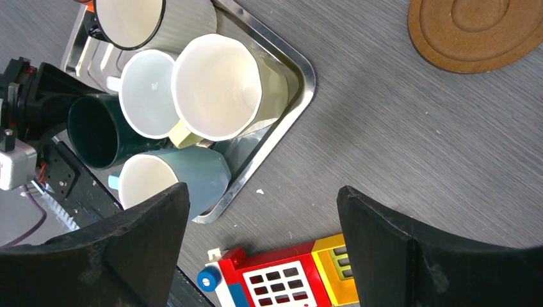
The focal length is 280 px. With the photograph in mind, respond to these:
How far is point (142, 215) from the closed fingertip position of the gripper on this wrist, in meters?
0.07

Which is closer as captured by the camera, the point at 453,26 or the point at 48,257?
the point at 48,257

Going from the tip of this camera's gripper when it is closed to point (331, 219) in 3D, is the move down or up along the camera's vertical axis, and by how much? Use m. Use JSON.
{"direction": "down", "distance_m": 0.054}

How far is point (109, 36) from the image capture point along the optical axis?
0.900 ft

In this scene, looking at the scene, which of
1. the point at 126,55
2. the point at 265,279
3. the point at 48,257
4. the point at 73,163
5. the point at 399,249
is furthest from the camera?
the point at 73,163

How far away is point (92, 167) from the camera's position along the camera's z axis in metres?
0.33

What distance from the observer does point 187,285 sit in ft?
1.39

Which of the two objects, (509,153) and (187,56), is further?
(509,153)

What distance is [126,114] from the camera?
0.29m

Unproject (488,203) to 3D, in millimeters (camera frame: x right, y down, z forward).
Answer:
(209, 44, 260)

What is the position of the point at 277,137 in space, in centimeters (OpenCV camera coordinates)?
(1.1, -2.2, 32.3)

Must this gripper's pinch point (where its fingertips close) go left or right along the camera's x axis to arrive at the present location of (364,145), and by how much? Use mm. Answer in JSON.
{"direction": "right", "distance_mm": 105}

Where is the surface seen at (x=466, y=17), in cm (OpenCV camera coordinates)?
(17.2, -12.1, 23.7)

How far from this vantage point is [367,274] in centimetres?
10.5

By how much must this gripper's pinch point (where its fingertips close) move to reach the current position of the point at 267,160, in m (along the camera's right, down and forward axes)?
(0.002, -0.013, 0.189)

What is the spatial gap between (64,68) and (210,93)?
33.6 cm

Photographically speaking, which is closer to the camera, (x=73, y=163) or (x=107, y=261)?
(x=107, y=261)

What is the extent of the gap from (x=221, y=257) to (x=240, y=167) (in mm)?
114

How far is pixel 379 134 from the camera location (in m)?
0.29

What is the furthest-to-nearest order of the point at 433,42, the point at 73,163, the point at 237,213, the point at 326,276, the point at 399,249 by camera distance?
the point at 73,163, the point at 237,213, the point at 326,276, the point at 433,42, the point at 399,249

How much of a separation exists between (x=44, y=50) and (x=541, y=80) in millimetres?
650

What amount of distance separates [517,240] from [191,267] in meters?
0.39

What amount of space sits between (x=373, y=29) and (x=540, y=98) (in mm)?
153

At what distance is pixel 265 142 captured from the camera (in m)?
0.33

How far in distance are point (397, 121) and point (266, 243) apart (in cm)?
21.5

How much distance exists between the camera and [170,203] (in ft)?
0.40

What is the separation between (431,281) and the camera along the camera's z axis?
0.06m
